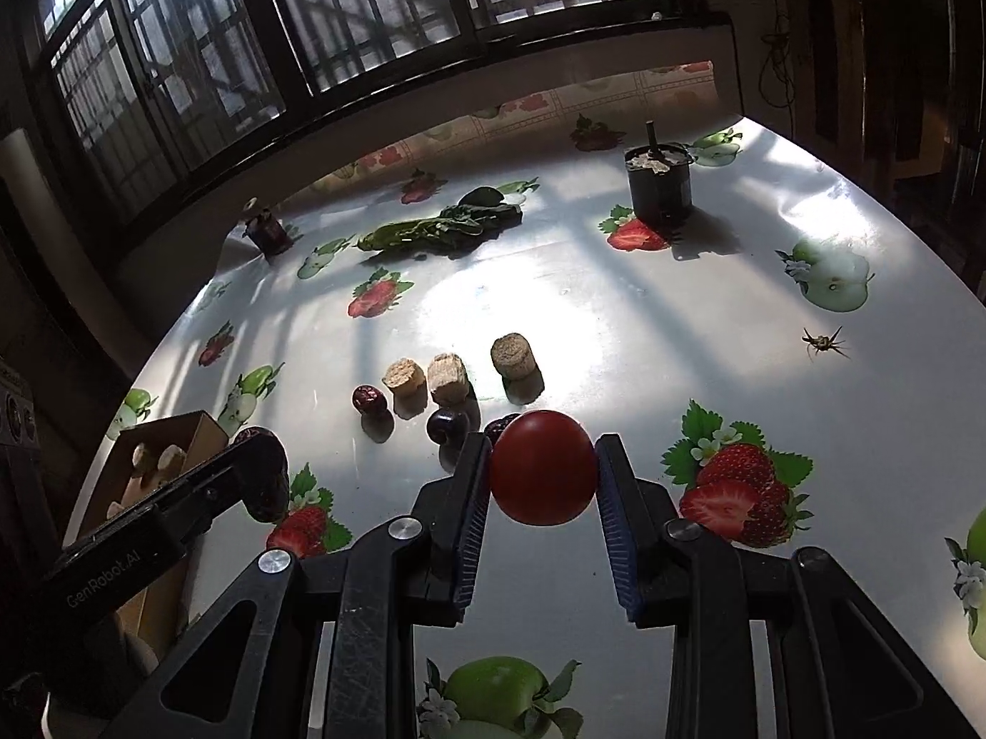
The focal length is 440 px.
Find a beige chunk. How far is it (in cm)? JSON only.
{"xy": [510, 355], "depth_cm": 28.1}
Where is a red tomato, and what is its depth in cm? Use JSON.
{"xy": [542, 464], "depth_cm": 10.2}
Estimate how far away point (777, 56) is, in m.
1.019
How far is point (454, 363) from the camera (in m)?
0.284
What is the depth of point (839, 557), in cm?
14.8
